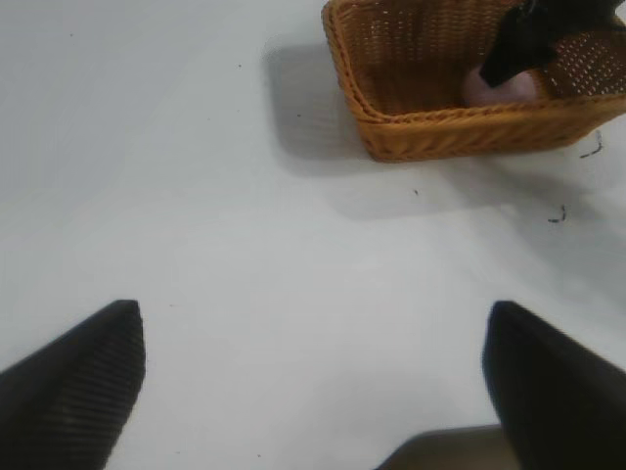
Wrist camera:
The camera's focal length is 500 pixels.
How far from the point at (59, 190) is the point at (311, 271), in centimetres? Just about 22.1 cm.
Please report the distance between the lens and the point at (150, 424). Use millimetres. It's 313 mm away.
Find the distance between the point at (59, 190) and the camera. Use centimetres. It's about 41.8 cm away.
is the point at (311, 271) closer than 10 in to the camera No
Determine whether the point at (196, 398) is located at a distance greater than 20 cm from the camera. Yes
